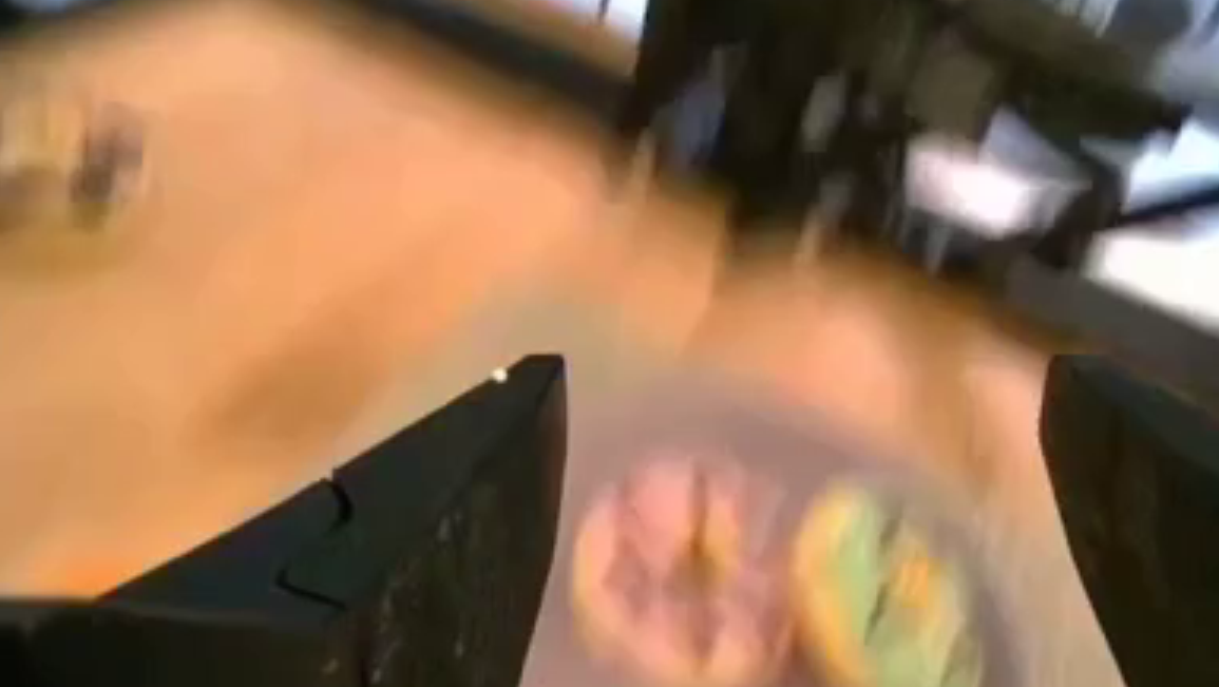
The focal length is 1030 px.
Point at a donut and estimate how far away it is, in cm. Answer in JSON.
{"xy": [679, 574], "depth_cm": 35.6}
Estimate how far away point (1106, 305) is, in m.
0.654
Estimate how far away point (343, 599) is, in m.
0.059
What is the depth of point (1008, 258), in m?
0.643
